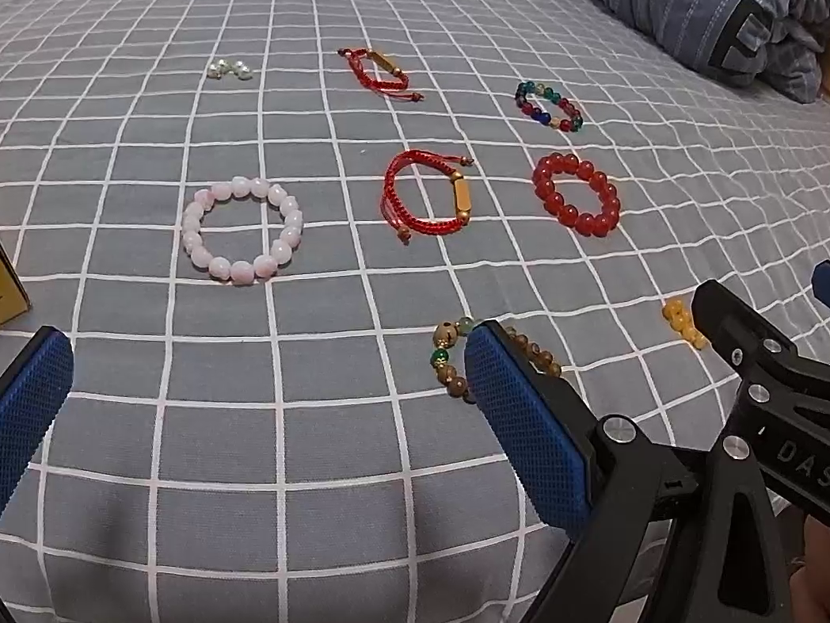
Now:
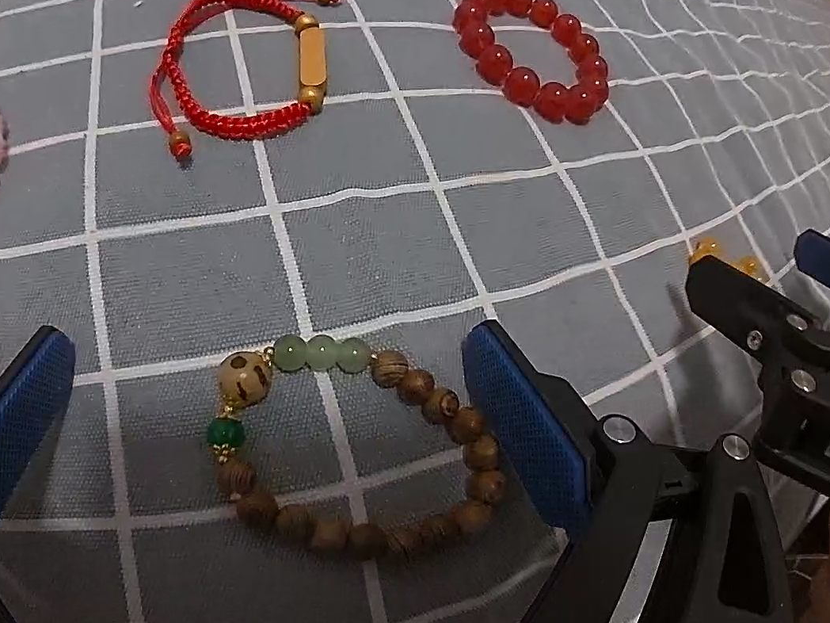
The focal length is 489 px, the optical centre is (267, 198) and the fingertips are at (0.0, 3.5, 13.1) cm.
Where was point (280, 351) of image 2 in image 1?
[462, 325]
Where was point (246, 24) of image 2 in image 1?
[424, 173]
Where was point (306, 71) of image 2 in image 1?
[459, 203]
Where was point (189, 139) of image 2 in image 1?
[408, 232]
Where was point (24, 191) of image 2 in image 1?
[317, 246]
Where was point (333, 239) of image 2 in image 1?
[478, 283]
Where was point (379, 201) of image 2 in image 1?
[498, 267]
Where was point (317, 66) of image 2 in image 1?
[465, 200]
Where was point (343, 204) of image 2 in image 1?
[481, 267]
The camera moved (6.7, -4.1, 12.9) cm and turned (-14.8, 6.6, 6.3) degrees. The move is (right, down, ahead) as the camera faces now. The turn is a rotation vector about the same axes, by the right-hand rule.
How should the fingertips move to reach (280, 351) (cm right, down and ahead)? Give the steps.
Same point in image 1: (462, 325)
Lens distortion: noticeable, but triangulation still works here
Corrected for the turn = (462, 325) rotated by (14.8, -6.6, -6.3) degrees = (400, 176)
Parallax in y = 176 - 351 = -175 px
Pixels from centre = 176 - 198 = -22 px
Depth = (focal length * move down - pixels from centre * move ahead) / parallax = (489 * (-4.1) - (-22) * 12.9) / (-175) = (-2004.9 - (-283.8)) / (-175) = -1721.1 / (-175) = 9.8 cm
Right of the camera = (x - centre x) * depth / focal length = (280 - 267) * 9.8 / 489 = 0.3 cm
Down from the camera = (y - centre y) * depth / focal length = (351 - 198) * 9.8 / 489 = 3.1 cm
Offset = (right, down, depth) - fingertips = (0.3, 3.1, 9.8) - (0.0, 3.5, 13.1) = (0.3, -0.4, -3.3) cm
Between the fingers? maybe
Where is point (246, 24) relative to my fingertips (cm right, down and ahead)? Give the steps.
Same point in image 1: (424, 173)
Lens distortion: too large to triangulate
Estimated depth: about 16.8 cm
Right of the camera: about -0.7 cm
Down from the camera: about -6.3 cm
Offset = (right, down, depth) - fingertips = (-0.7, -6.3, 16.8) - (0.0, 3.5, 13.1) = (-0.7, -9.8, 3.7) cm
Between the fingers? no
